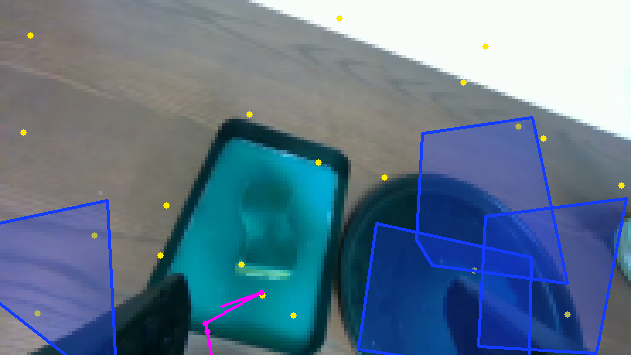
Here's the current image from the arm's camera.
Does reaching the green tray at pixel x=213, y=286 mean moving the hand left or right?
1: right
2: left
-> 2: left
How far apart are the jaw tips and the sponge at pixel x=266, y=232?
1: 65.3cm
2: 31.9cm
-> 2: 31.9cm
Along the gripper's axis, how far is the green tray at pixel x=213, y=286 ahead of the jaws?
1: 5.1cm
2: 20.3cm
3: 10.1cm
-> 2: 20.3cm
